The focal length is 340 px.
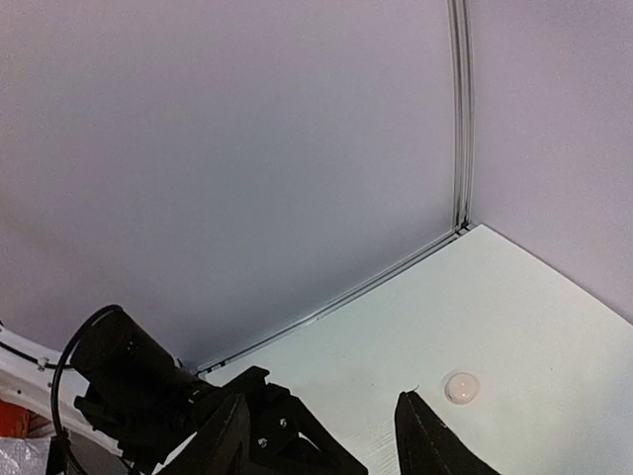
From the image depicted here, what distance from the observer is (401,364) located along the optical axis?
0.52 meters

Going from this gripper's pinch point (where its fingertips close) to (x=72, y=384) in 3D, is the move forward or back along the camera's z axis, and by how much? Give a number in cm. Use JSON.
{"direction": "forward", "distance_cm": 15.4}

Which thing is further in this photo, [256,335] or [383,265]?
[383,265]

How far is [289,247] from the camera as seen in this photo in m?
0.61

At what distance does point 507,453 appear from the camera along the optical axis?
1.154 feet

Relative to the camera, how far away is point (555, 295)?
54.2 centimetres

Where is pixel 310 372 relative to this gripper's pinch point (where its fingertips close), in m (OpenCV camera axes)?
(-0.015, 0.178, 0.448)

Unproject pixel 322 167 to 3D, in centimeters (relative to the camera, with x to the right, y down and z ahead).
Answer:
(0.8, -11.7, 57.0)

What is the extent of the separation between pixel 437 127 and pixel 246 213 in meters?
0.43

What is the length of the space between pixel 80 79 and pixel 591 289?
92.4 centimetres

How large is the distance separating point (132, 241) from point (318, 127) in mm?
347

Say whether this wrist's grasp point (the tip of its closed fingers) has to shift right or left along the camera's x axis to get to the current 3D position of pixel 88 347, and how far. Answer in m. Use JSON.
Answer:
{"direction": "left", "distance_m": 0.170}

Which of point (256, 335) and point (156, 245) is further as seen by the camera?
point (256, 335)

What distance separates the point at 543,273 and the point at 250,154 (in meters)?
0.61

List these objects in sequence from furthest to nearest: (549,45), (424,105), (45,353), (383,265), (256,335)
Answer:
(383,265), (256,335), (424,105), (549,45), (45,353)

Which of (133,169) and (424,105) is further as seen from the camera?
(424,105)

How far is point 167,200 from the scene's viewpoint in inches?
18.30

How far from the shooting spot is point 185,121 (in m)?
0.42

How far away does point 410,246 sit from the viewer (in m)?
0.78

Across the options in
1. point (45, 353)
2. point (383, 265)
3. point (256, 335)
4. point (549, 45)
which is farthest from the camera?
point (383, 265)

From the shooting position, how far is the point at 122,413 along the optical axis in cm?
20.4

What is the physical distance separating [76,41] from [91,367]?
0.39 meters

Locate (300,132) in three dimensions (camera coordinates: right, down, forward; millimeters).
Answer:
(-28, -165, 520)

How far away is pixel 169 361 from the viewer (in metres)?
0.23

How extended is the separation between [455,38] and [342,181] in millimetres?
378

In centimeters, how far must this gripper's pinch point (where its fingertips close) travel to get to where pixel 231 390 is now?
12.8

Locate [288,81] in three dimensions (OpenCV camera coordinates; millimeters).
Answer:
(-44, -232, 470)
